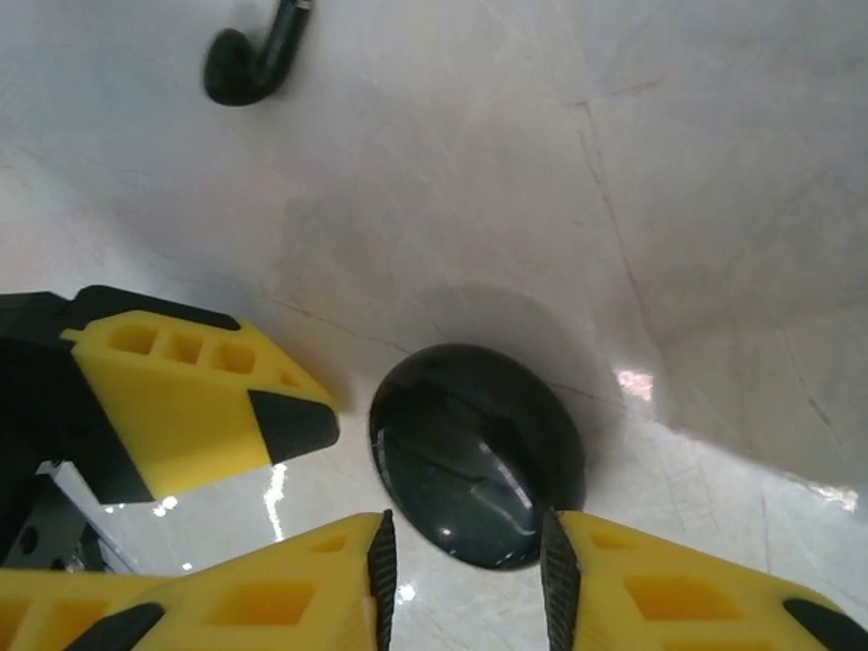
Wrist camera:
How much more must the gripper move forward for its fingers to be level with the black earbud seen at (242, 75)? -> About 6.5 centimeters.
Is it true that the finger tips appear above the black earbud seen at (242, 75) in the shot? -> No.
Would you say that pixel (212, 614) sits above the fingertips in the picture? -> No.
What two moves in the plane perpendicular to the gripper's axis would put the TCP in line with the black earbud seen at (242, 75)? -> 4.8 centimeters left, then 6.7 centimeters up.
